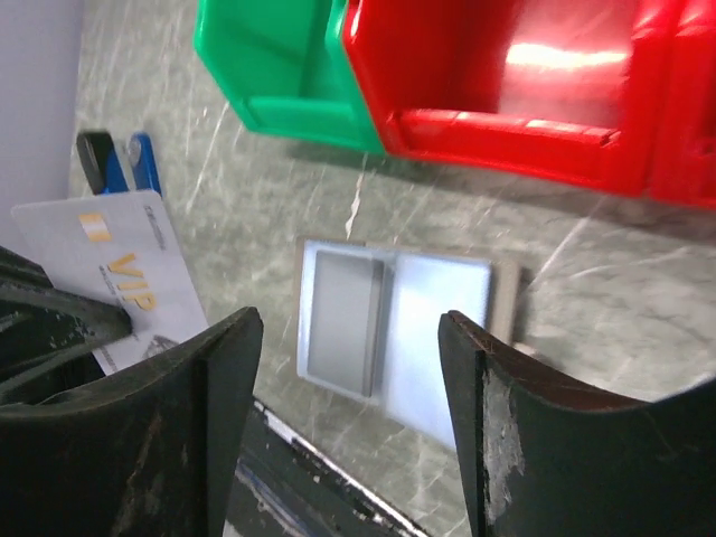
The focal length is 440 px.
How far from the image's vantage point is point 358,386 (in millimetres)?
274

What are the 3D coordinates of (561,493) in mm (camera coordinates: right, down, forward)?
(28, 33, 63)

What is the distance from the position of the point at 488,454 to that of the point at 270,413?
27.8 cm

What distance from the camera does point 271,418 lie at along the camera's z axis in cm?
34.1

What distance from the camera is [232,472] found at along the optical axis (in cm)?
12.0

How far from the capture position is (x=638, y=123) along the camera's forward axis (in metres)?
0.139

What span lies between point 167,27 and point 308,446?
41.0 cm

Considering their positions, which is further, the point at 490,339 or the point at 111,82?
the point at 111,82

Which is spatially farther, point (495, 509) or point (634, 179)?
point (634, 179)

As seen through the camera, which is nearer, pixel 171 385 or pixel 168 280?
pixel 171 385

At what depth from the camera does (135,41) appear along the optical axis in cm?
46.7

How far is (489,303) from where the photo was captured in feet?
0.742

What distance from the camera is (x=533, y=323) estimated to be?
0.216 m

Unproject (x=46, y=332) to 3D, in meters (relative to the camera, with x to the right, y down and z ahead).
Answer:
(-0.127, 0.027, 0.173)

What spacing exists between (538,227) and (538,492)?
0.166 meters

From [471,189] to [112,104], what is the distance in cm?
46.8

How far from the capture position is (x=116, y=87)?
1.630 feet

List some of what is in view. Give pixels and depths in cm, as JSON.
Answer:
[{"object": "silvery card", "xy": [112, 269], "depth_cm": 16.6}]
